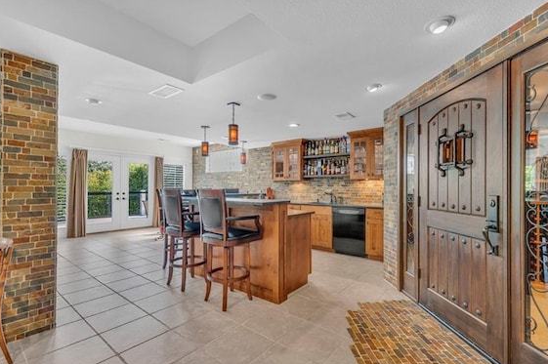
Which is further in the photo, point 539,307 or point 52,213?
point 52,213

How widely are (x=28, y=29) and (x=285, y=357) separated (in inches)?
124

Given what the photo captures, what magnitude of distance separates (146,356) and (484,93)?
3.39 meters

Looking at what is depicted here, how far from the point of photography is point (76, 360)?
1.99m

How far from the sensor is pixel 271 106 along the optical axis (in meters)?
3.82

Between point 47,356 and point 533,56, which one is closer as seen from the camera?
point 533,56

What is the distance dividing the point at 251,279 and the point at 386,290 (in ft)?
5.78

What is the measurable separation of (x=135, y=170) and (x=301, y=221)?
6.54 metres

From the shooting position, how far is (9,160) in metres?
2.28

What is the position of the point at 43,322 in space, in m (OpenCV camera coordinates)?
(-2.08, 1.28, 2.40)

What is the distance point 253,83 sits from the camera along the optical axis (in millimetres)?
2964

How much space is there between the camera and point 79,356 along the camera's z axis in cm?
204

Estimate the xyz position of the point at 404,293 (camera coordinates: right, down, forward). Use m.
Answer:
(1.65, 1.40, 3.19)

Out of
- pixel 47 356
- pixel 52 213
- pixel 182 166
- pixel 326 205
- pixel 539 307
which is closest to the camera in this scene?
pixel 539 307

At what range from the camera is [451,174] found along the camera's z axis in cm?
242

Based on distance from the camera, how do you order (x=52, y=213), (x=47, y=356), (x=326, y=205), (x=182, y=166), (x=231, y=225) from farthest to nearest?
(x=182, y=166) > (x=326, y=205) > (x=231, y=225) > (x=52, y=213) > (x=47, y=356)

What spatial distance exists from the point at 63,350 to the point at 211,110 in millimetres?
3198

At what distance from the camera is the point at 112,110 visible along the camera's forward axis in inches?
166

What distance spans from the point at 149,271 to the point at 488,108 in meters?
4.59

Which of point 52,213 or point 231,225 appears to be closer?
point 52,213

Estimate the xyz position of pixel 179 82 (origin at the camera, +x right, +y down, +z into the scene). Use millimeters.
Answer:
(-1039, -1094, 2980)

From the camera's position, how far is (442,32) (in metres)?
1.99

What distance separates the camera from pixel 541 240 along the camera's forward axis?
65.0 inches
